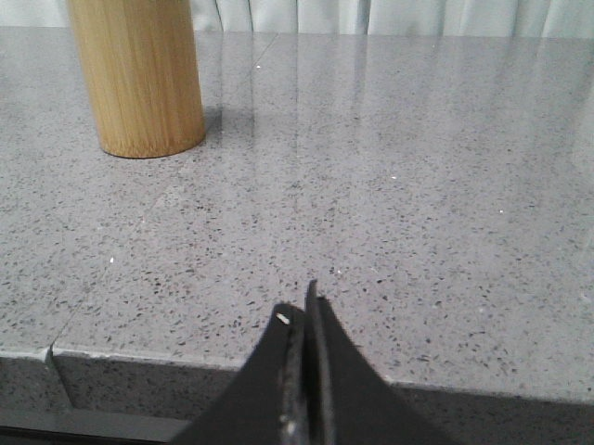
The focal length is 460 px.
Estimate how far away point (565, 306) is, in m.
0.20
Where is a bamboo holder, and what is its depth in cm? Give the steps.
Location: (136, 50)
Endpoints: (86, 81), (195, 68)
Size in pixels = sqrt((195 - 86)^2 + (81 - 68)^2) = 110 px
Real size ≈ 7.4 cm
Distance = focal length * real size / size in pixels = 460 * 7.4 / 110 = 30.9 cm
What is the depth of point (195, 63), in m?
0.34
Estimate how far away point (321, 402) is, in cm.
7.4
